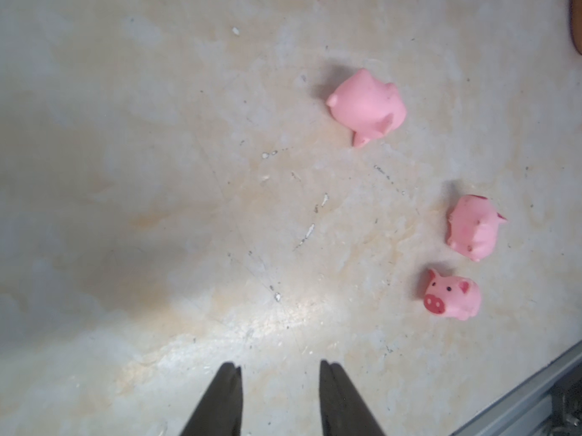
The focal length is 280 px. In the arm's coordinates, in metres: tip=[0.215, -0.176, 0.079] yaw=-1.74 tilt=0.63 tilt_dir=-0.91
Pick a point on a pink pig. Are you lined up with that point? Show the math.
Pink pig: pixel (365, 104)
Spot straight below the gripper: (217, 303)
Gap right in the image ≈ 0.078 m
Gap up in the image ≈ 0.104 m
Image right, in the arm's axes = (cos(yaw), sin(yaw)) = (cos(-1.74), sin(-1.74)) = (-0.168, -0.986)
Image up, in the arm's axes = (-sin(yaw), cos(yaw)) = (0.986, -0.168)
Move = gap right × image right + gap up × image up = 0.078 × (-0.168, -0.986) + 0.104 × (0.986, -0.168) = (0.089, -0.094) m
Goal = tip + move = (0.215, -0.176) + (0.089, -0.094) = (0.304, -0.270) m
Distance to move = √(0.089² + (-0.094)²) = 0.129 m
Lined up (within 0.02 m)? 0.129 ≥ 0.02, so no
